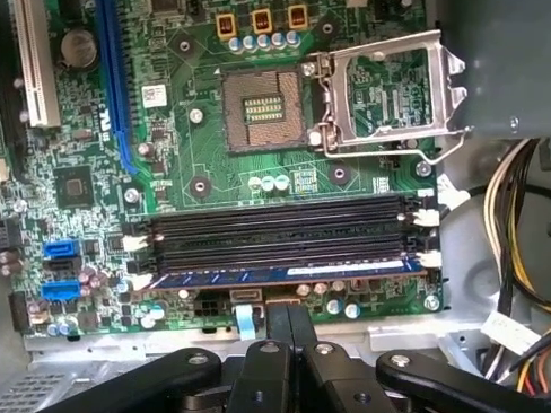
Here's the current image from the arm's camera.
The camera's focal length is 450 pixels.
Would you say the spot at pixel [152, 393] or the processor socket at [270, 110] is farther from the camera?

The processor socket at [270, 110].

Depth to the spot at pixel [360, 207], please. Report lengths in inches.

9.2 inches.

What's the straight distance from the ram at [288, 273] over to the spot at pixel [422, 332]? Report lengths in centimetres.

9.1 centimetres.

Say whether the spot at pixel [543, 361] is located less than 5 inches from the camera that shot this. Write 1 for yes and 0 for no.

0

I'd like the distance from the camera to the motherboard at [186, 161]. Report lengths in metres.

0.241 metres.

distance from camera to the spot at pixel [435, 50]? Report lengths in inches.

8.1 inches.

